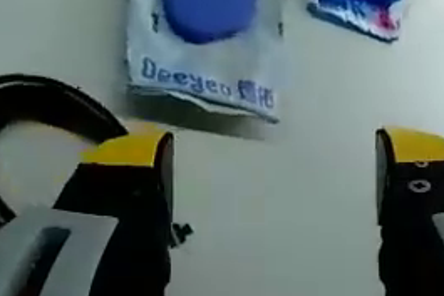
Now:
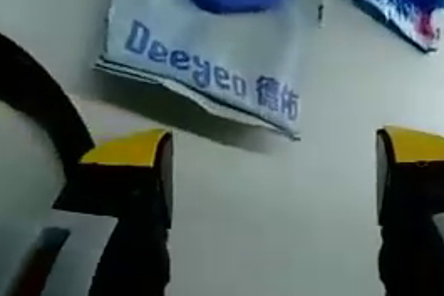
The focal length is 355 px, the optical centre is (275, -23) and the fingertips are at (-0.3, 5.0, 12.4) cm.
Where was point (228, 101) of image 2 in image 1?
[218, 100]
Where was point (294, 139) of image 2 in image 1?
[272, 122]
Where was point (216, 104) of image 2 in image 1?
[211, 104]
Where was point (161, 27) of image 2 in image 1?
[163, 59]
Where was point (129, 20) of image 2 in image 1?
[141, 58]
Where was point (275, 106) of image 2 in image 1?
[254, 99]
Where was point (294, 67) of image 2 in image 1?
[266, 71]
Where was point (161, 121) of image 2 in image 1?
[169, 122]
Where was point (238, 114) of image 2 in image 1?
[227, 109]
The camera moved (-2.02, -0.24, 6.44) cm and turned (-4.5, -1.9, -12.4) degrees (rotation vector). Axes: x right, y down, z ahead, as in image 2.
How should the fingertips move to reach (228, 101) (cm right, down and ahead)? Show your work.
Same point in image 1: (218, 100)
Lens distortion: small
With the camera's turn undone = (218, 100) rotated by (4.5, 1.9, 12.4) degrees = (210, 56)
Disparity in y = 56 − 101 = -45 px
Pixels from centre = 56 − (-23) = 79 px
Depth = (focal length × move down − pixels from centre × move ahead) / disparity = (355 × (-0.24) − 79 × 6.44) / (-45) = (-85.2 − 508.76) / (-45) = -593.96 / (-45) = 13.2 cm
Right of the camera ≈ -1.8 cm
Down from the camera ≈ 4.9 cm
Offset = (right, down, depth) − fingertips = (-1.8, 4.9, 13.2) − (-0.3, 5.0, 12.4) = (-1.5, -0.1, 0.8) cm
Between the fingers? maybe
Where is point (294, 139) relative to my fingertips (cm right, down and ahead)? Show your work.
Same point in image 1: (272, 122)
Lens distortion: significant, but it mostly cancels in the depth
With the camera's turn undone = (272, 122) rotated by (4.5, 1.9, 12.4) degrees = (256, 88)
Disparity in y = 88 − 139 = -51 px
Pixels from centre = 88 − (-23) = 111 px
Depth = (focal length × move down − pixels from centre × move ahead) / disparity = (355 × (-0.24) − 111 × 6.44) / (-51) = (-85.2 − 714.84) / (-51) = -800.04 / (-51) = 15.7 cm
Right of the camera ≈ 0.9 cm
Down from the camera ≈ 7.8 cm
Offset = (right, down, depth) − fingertips = (0.9, 7.8, 15.7) − (-0.3, 5.0, 12.4) = (1.2, 2.8, 3.3) cm
Between the fingers? no
